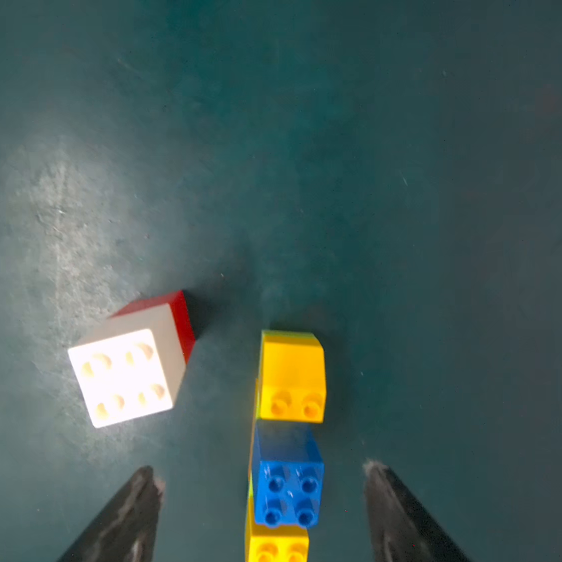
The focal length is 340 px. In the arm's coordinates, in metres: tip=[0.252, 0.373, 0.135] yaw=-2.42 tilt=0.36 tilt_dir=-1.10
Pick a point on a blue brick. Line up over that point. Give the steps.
Blue brick: at (288, 462)
Spot straight below the gripper: (239, 359)
Error right in the image ≈ 0.020 m
Error up in the image ≈ -0.031 m
Image right, in the arm's axes = (cos(yaw), sin(yaw)) = (cos(-2.42), sin(-2.42)) = (-0.751, -0.661)
Image up, in the arm's axes = (-sin(yaw), cos(yaw)) = (0.661, -0.751)
Move = error right × image right + error up × image up = 0.020 × (-0.751, -0.661) + (-0.031) × (0.661, -0.751) = (-0.036, 0.010) m
Goal = tip + move = (0.252, 0.373) + (-0.036, 0.010) = (0.216, 0.383) m
Distance to move = √((-0.036)² + 0.010²) = 0.037 m
Lined up before the move (within 0.02 m)? 0.037 ≥ 0.02, so no
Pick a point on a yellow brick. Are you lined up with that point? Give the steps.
Yellow brick: at (291, 351)
Spot straight below the gripper: (239, 359)
Error right in the image ≈ 0.025 m
Error up in the image ≈ 0.014 m
Image right, in the arm's axes = (cos(yaw), sin(yaw)) = (cos(-2.42), sin(-2.42)) = (-0.751, -0.661)
Image up, in the arm's axes = (-sin(yaw), cos(yaw)) = (0.661, -0.751)
Move = error right × image right + error up × image up = 0.025 × (-0.751, -0.661) + 0.014 × (0.661, -0.751) = (-0.010, -0.027) m
Goal = tip + move = (0.252, 0.373) + (-0.010, -0.027) = (0.242, 0.346) m
Distance to move = √((-0.010)² + (-0.027)²) = 0.029 m
Lined up (within 0.02 m)? 0.029 ≥ 0.02, so no
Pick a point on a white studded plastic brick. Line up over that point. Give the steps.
White studded plastic brick: at (127, 361)
Spot straight below the gripper: (239, 359)
Error right in the image ≈ -0.047 m
Error up in the image ≈ 0.024 m
Image right, in the arm's axes = (cos(yaw), sin(yaw)) = (cos(-2.42), sin(-2.42)) = (-0.751, -0.661)
Image up, in the arm's axes = (-sin(yaw), cos(yaw)) = (0.661, -0.751)
Move = error right × image right + error up × image up = -0.047 × (-0.751, -0.661) + 0.024 × (0.661, -0.751) = (0.051, 0.013) m
Goal = tip + move = (0.252, 0.373) + (0.051, 0.013) = (0.303, 0.386) m
Distance to move = √(0.051² + 0.013²) = 0.053 m
Lined up before the move (within 0.02 m)? 0.053 ≥ 0.02, so no
